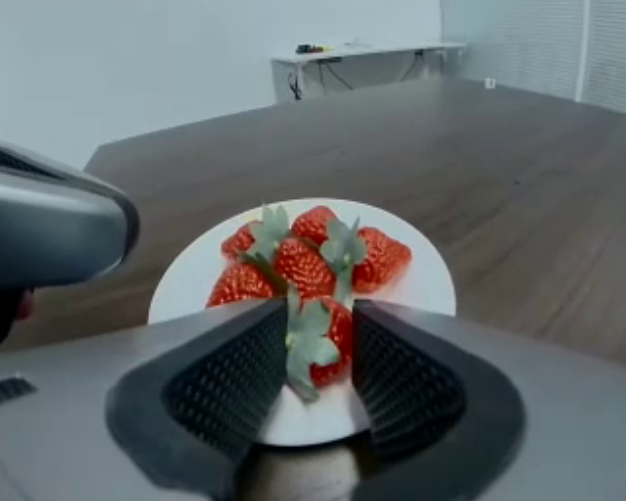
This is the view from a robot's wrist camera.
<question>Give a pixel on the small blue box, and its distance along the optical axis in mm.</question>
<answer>I can't spot any small blue box.</answer>
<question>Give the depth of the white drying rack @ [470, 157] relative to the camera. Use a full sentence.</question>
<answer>I can't see the white drying rack here.</answer>
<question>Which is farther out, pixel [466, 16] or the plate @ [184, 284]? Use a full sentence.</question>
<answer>Between pixel [466, 16] and the plate @ [184, 284], the one lying at greater depth is pixel [466, 16].</answer>
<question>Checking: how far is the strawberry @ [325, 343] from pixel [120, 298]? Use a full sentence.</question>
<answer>The vector from the strawberry @ [325, 343] to pixel [120, 298] has a length of 136 mm.</answer>
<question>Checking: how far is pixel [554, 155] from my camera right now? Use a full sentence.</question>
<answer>Pixel [554, 155] lies at roughly 249 mm from the camera.</answer>
